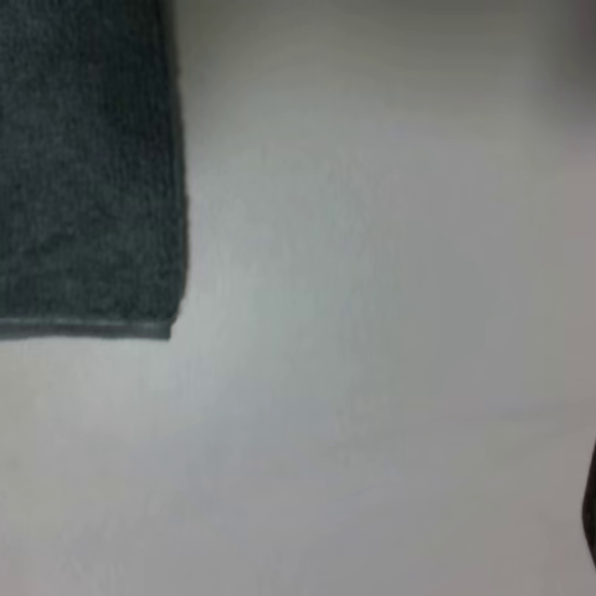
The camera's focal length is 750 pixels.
Q: Give the end-effector-frame move to the towel located at (16, 162), all three parts. Give it in m.
A: left: 0.061, then up: 0.035, then forward: 0.083
